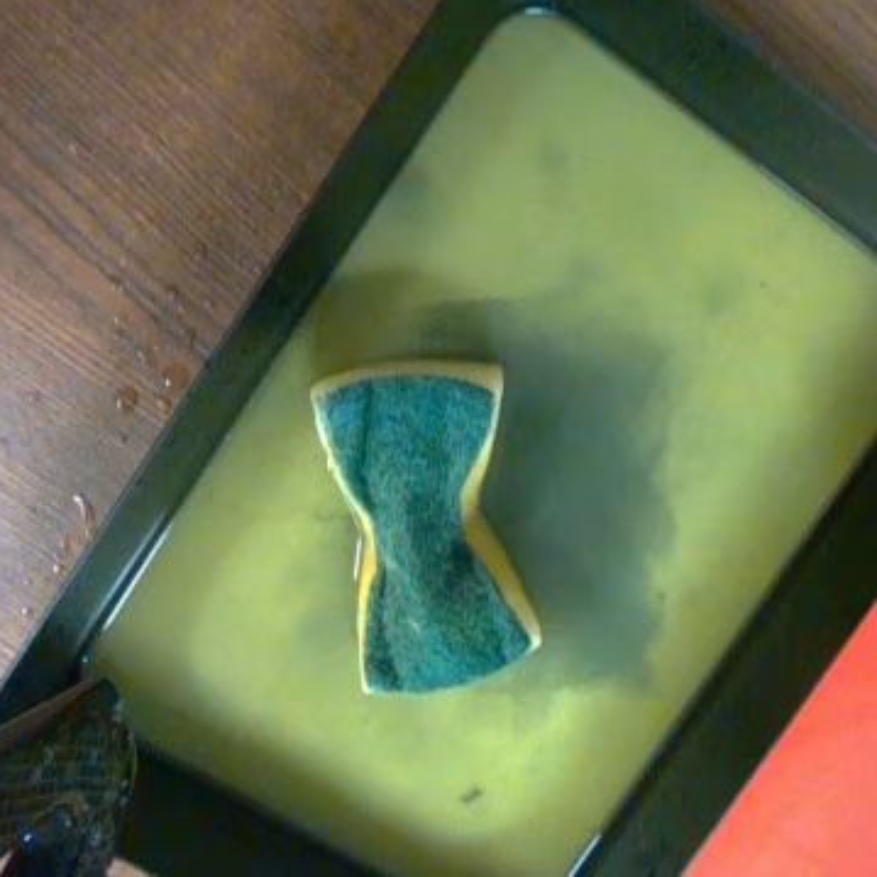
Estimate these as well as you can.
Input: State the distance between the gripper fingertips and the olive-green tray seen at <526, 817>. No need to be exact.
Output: I'd put it at 192 mm.
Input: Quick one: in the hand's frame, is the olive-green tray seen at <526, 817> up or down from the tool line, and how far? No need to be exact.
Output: Move the gripper 157 mm down.
